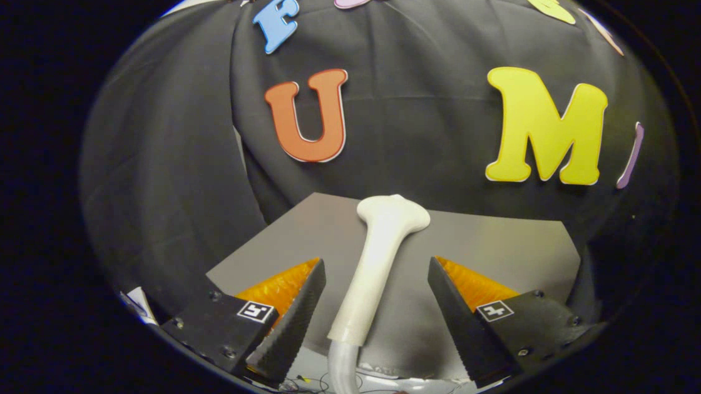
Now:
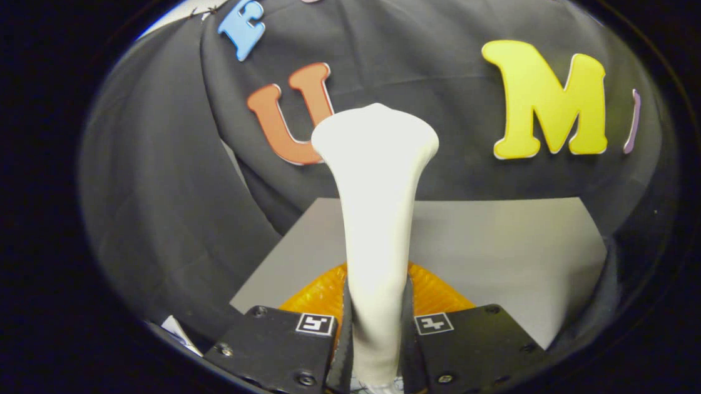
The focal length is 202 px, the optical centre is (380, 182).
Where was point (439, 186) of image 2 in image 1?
[430, 197]
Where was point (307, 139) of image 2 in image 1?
[313, 138]
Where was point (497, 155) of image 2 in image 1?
[488, 176]
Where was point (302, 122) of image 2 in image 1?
[313, 121]
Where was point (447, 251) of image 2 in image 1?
[421, 250]
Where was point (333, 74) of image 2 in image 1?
[350, 81]
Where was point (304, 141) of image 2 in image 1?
[311, 139]
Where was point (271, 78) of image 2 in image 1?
[292, 75]
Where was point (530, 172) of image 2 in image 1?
[518, 196]
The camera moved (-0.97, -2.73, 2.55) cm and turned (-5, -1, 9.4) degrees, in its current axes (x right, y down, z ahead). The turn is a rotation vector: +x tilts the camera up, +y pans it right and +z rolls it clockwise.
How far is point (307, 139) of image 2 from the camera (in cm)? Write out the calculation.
Same point in image 1: (313, 138)
Lens distortion: too large to triangulate
Depth ≈ 50.7 cm
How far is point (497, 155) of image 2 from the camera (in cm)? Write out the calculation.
Same point in image 1: (488, 176)
Lens distortion: too large to triangulate
Depth ≈ 38.7 cm
